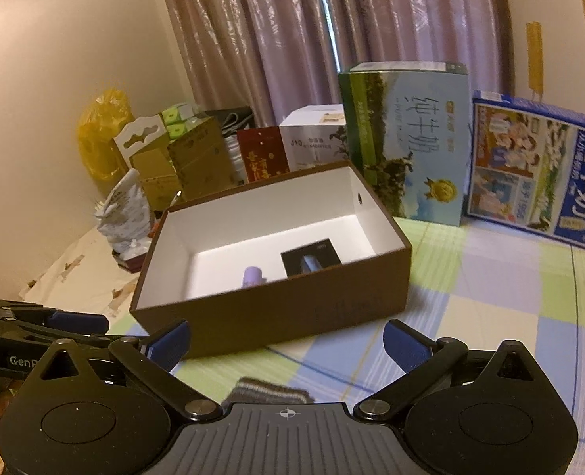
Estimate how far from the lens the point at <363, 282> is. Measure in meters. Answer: 0.324
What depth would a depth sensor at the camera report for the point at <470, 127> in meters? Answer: 0.392
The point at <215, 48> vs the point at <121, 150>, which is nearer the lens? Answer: point at <121, 150>
